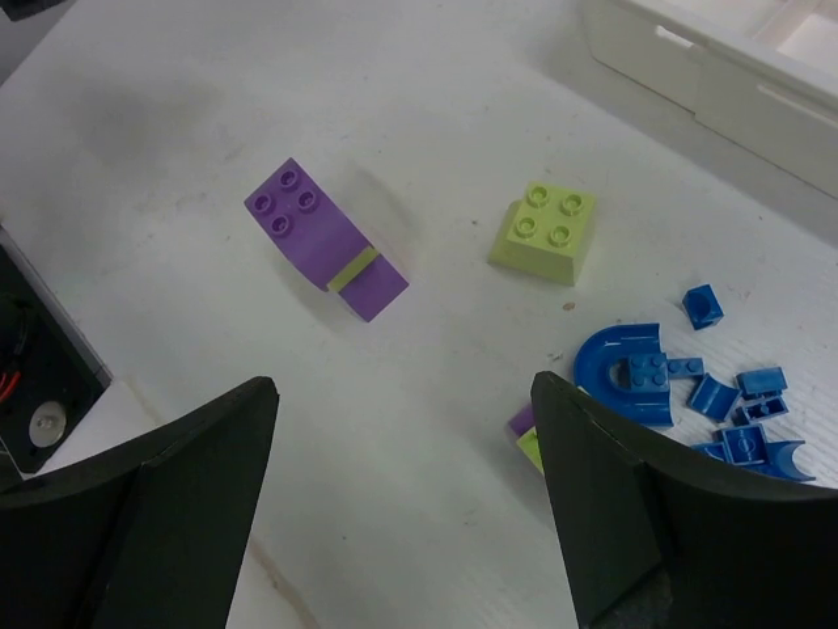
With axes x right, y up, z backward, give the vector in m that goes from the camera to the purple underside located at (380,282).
(-0.022, 0.019, -0.274)

